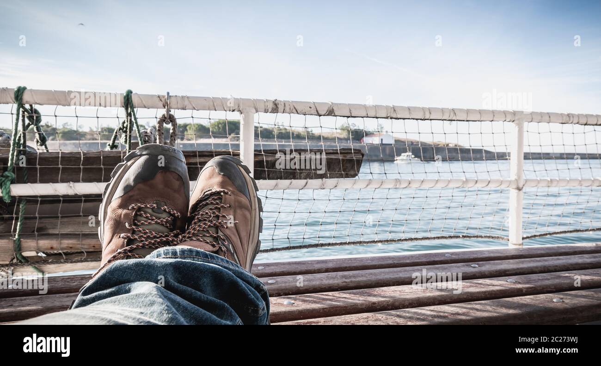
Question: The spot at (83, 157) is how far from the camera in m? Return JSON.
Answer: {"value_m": 0.778}

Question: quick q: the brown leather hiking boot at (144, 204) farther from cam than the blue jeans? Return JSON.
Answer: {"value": true}

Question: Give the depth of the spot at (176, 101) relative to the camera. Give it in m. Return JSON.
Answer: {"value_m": 0.683}

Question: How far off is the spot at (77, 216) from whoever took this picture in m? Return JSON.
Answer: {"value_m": 0.778}

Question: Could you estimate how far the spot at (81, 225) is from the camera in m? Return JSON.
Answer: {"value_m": 0.774}

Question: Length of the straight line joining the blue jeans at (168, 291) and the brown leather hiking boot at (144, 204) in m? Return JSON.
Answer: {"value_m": 0.274}

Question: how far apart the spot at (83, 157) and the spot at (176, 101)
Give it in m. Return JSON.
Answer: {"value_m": 0.237}

